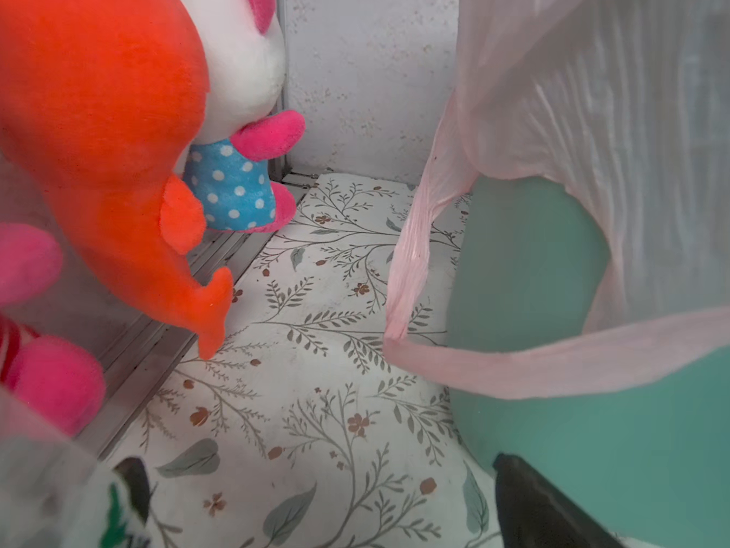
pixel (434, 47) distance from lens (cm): 38.3
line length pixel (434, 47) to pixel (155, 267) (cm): 34.4
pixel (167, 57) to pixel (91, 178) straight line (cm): 5.9
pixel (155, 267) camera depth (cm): 19.5
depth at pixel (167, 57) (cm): 14.3
